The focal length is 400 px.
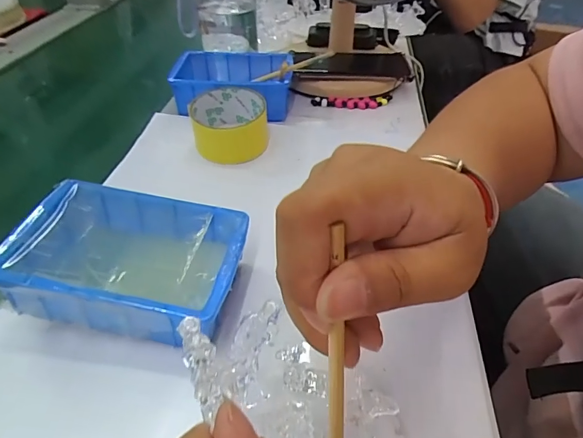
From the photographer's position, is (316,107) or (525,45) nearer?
(316,107)

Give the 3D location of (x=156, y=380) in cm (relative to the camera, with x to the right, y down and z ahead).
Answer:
(-8.6, 10.3, 25.8)

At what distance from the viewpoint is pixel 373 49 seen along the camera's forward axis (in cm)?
63.9

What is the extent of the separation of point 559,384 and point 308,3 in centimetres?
69.3

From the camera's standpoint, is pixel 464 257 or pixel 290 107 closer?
pixel 464 257

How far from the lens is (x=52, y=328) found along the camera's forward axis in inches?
10.91

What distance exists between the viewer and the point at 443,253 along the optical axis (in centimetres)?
13.7

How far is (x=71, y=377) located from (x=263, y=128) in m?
0.283

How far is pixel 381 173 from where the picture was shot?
0.130 metres

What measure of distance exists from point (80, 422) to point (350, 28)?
575 mm

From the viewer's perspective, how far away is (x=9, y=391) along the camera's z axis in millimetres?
258

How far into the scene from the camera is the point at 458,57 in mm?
969

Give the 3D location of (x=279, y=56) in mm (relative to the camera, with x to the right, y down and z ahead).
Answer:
(-16, -215, 536)

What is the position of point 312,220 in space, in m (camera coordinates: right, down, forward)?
(0.006, 0.001, 0.119)

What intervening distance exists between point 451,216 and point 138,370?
22.0 centimetres

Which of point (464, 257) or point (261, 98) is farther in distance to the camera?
point (261, 98)

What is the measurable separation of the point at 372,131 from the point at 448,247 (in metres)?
0.372

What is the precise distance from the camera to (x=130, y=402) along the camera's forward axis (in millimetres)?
250

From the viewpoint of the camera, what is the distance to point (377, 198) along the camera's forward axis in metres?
0.126

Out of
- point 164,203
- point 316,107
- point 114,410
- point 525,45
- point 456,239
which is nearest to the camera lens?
point 456,239

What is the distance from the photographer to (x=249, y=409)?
23.1 centimetres

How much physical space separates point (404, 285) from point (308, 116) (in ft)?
1.374

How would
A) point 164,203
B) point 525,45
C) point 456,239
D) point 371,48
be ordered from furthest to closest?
point 525,45
point 371,48
point 164,203
point 456,239
